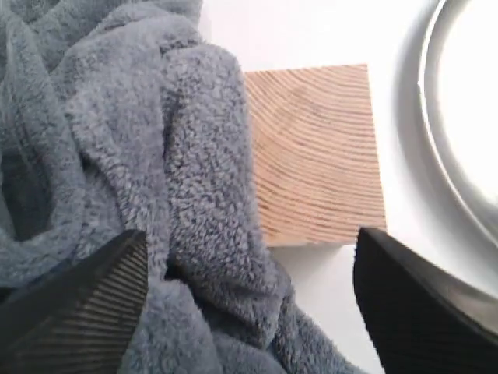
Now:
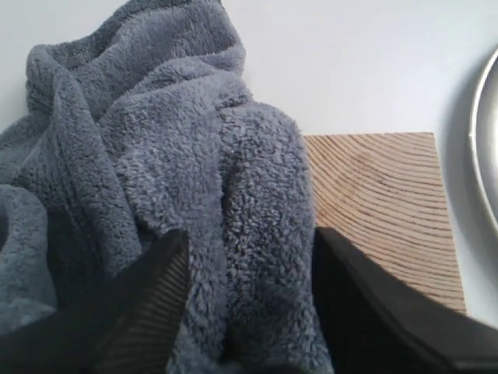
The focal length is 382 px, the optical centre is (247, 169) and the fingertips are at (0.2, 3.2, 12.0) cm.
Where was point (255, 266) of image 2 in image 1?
[192, 194]
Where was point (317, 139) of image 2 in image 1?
[258, 75]
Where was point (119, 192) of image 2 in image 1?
[65, 130]
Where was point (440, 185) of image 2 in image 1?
[370, 114]
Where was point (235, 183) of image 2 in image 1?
[177, 119]
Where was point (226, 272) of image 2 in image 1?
[167, 200]
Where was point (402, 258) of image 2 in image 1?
[331, 182]
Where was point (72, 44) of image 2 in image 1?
out of view
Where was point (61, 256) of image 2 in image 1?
[17, 197]
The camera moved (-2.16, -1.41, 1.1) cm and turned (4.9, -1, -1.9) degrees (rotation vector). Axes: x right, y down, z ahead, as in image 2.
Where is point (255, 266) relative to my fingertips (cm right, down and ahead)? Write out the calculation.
In image 1: (192, 194)
Lens distortion: small
Without the rotation = (192, 194) rotated by (-4.9, 1, 1.9) degrees = (197, 225)
Parallax in x = 197 - 255 = -58 px
Pixels from centre = 197 - 247 = -50 px
Depth = (focal length × move right - pixels from centre × move ahead) / parallax = (382 × (-2.16) - (-50) × 1.1) / (-58) = (-825.12 - (-55)) / (-58) = -770.12 / (-58) = 13.3 cm
Right of the camera = (x - centre x) × depth / focal length = (255 - 247) × 13.3 / 382 = 0.3 cm
Down from the camera = (y - centre y) × depth / focal length = (266 - 169) × 13.3 / 382 = 3.4 cm
Offset = (right, down, depth) - fingertips = (0.3, 3.4, 13.3) - (0.2, 3.2, 12.0) = (0.1, 0.2, 1.3) cm
Between the fingers? maybe
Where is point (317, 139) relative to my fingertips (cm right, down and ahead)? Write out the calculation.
In image 1: (258, 75)
Lens distortion: small
Without the rotation = (258, 75) rotated by (-4.9, 1, 1.9) degrees = (267, 109)
Parallax in x = 267 - 317 = -50 px
Pixels from centre = 267 - 247 = 20 px
Depth = (focal length × move right - pixels from centre × move ahead) / parallax = (382 × (-2.16) - 20 × 1.1) / (-50) = (-825.12 - 22) / (-50) = -847.12 / (-50) = 16.9 cm
Right of the camera = (x - centre x) × depth / focal length = (317 - 247) × 16.9 / 382 = 3.1 cm
Down from the camera = (y - centre y) × depth / focal length = (139 - 169) × 16.9 / 382 = -1.3 cm
Offset = (right, down, depth) - fingertips = (3.1, -1.3, 16.9) - (0.2, 3.2, 12.0) = (2.9, -4.5, 4.9) cm
Between the fingers? no
